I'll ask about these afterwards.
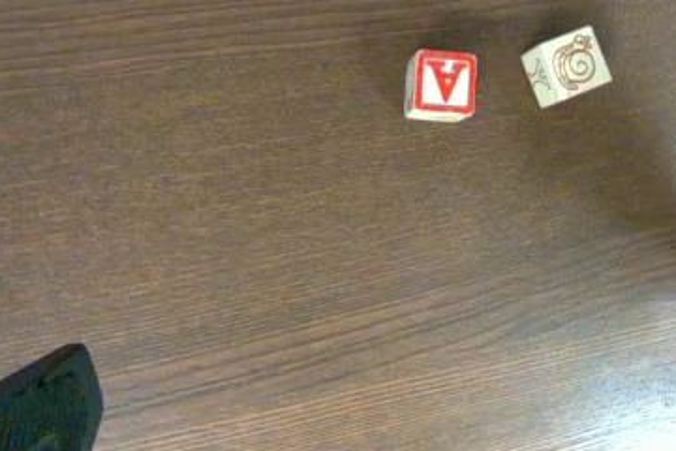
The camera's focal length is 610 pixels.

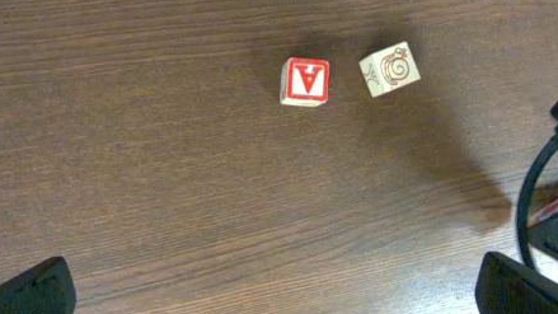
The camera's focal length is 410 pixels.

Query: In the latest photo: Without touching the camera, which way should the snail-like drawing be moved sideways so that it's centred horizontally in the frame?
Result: left
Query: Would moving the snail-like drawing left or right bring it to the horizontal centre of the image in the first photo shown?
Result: left
